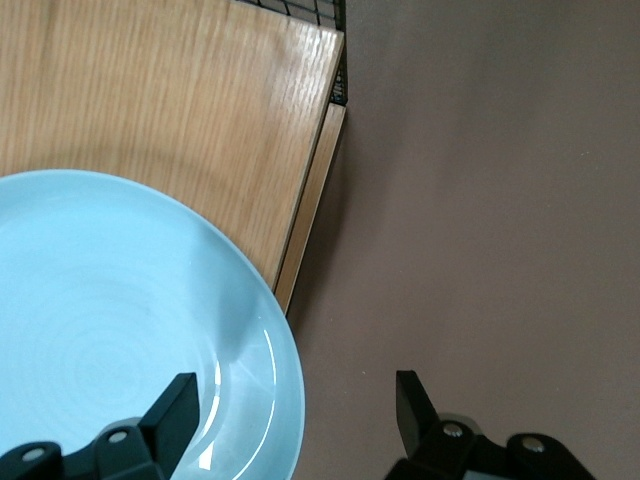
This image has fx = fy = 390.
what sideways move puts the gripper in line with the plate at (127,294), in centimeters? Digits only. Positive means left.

7.2

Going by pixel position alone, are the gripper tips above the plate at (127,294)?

no

